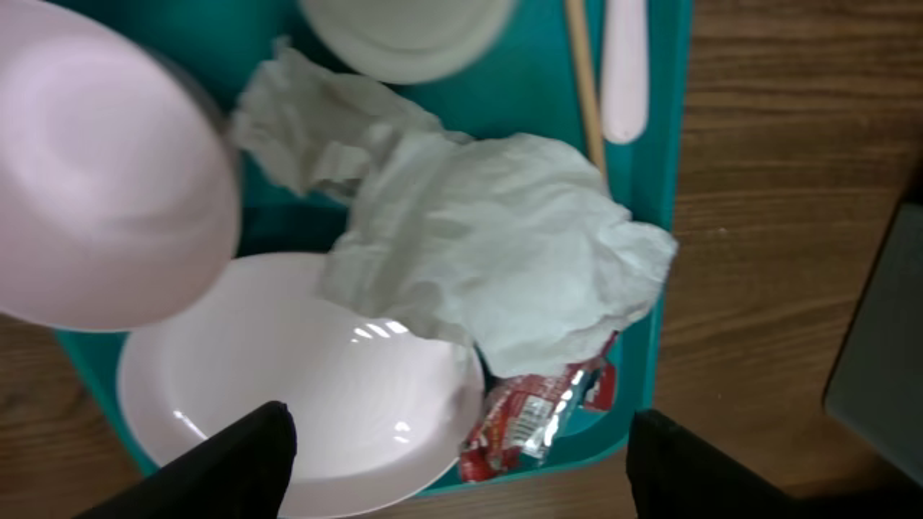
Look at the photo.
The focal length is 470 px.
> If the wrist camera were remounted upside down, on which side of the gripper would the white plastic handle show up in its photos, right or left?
Left.
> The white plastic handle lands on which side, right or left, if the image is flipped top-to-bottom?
Right.
